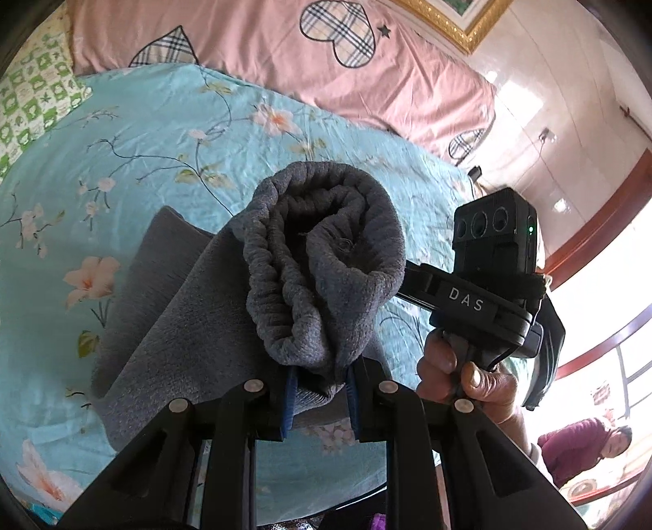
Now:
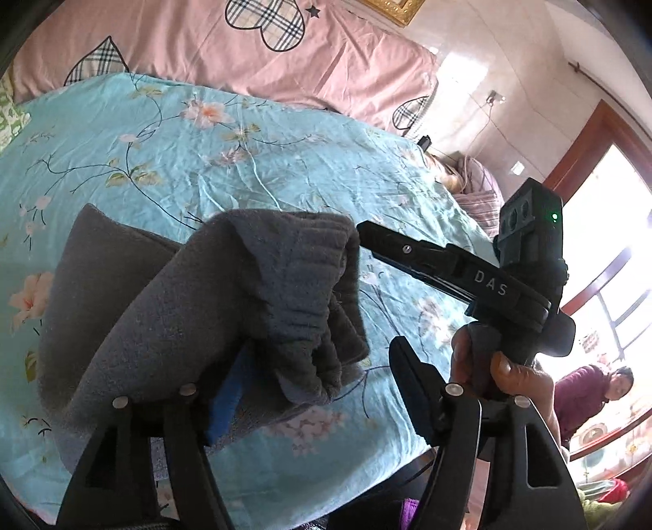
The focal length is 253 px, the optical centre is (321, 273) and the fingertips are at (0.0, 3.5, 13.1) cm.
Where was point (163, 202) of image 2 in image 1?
[233, 208]
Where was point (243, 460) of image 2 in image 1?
[277, 452]
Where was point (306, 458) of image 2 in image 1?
[333, 458]
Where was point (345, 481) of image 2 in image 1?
[360, 482]
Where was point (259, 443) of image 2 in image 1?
[296, 440]
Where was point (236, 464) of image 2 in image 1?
[272, 455]
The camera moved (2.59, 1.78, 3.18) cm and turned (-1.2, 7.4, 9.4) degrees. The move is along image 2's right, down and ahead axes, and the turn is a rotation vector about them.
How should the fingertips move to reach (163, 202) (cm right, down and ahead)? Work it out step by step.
Same point in image 1: (233, 208)
Lens distortion: too large to triangulate
Depth ≈ 25.1 cm
Right of the camera ≈ -18.9 cm
Down from the camera ≈ -8.5 cm
Offset = (right, down, depth) − fingertips = (-18.9, -8.5, 25.1) − (0.0, 3.5, 13.1) = (-18.9, -12.0, 12.0) cm
Would closing now pinch that exact spot? no
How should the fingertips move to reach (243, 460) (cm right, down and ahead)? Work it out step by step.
Same point in image 1: (277, 452)
Lens distortion: too large to triangulate
Depth ≈ 14.6 cm
Right of the camera ≈ -5.9 cm
Down from the camera ≈ 14.2 cm
Offset = (right, down, depth) − fingertips = (-5.9, 14.2, 14.6) − (0.0, 3.5, 13.1) = (-5.9, 10.7, 1.5) cm
Would closing now pinch that exact spot? no
